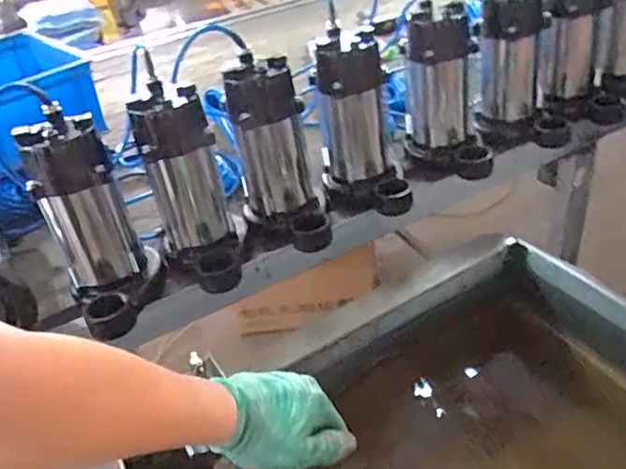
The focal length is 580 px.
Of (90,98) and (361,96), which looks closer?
(361,96)

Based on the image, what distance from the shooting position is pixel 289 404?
20.10 inches

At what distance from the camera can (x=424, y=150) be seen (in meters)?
0.968

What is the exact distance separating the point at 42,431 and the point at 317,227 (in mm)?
506

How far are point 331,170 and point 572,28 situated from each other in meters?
0.458

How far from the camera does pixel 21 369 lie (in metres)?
0.310

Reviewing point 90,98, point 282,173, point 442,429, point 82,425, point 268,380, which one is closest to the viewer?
point 82,425

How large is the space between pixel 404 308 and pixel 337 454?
269mm

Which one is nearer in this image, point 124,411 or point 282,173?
point 124,411

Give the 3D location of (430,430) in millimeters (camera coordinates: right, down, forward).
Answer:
(150, 250, 747)

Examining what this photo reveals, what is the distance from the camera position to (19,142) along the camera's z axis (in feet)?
2.139

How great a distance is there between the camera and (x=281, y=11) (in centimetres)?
186.6

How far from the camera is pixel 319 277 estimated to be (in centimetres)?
175.9

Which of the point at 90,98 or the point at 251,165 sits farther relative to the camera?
the point at 90,98

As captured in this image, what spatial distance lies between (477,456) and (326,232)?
0.341 m

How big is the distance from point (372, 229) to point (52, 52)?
2.526 ft

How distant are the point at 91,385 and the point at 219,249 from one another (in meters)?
0.431

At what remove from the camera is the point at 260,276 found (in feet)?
2.675

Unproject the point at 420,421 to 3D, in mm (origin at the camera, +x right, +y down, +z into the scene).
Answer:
(138, 240, 748)

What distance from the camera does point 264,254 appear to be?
0.812 metres

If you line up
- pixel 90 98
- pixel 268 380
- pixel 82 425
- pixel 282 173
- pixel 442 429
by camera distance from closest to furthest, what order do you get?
pixel 82 425 → pixel 268 380 → pixel 442 429 → pixel 282 173 → pixel 90 98

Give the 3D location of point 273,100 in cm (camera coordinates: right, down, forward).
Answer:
(-5.1, -17.4, 75.8)

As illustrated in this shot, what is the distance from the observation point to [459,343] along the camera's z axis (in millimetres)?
753
